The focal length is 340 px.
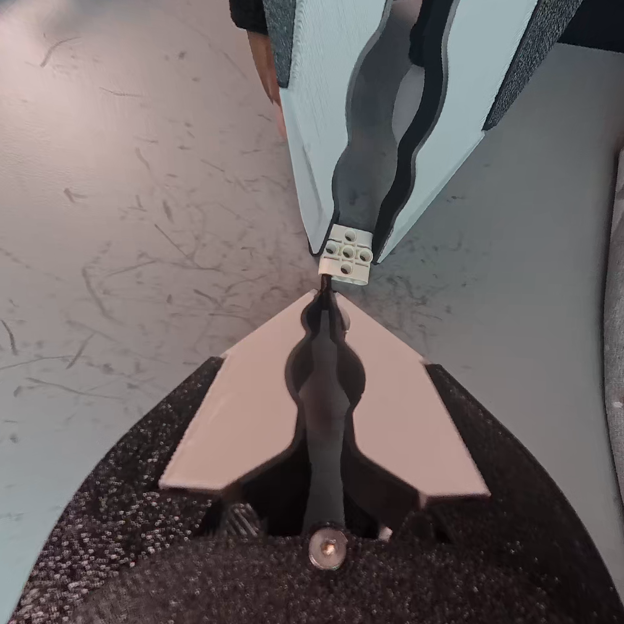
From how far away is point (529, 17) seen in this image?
0.10m

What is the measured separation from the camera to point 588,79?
0.21 metres

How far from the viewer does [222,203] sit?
0.520 ft

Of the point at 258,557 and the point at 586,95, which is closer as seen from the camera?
the point at 258,557

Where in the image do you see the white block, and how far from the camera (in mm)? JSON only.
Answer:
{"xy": [346, 254], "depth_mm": 160}

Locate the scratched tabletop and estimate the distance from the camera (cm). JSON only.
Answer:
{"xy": [96, 232], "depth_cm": 14.7}

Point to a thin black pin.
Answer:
[326,284]

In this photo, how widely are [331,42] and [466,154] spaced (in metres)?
0.06

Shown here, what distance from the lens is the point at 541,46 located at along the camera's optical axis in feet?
0.35

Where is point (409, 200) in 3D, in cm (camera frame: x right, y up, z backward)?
(3.9, 4.3, -13.4)

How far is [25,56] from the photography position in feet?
0.52

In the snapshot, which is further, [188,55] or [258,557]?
[188,55]

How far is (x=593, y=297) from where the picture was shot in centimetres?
18.1

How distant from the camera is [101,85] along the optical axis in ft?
0.53

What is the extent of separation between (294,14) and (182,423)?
0.370 feet

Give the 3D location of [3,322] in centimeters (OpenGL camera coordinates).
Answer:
(-11.7, -0.5, -13.4)

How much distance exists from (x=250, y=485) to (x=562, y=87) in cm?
27.6

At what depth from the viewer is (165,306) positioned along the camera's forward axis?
0.14 meters

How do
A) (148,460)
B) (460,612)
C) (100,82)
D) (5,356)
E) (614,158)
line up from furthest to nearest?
(614,158)
(100,82)
(5,356)
(148,460)
(460,612)

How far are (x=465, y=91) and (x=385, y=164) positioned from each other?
66 millimetres
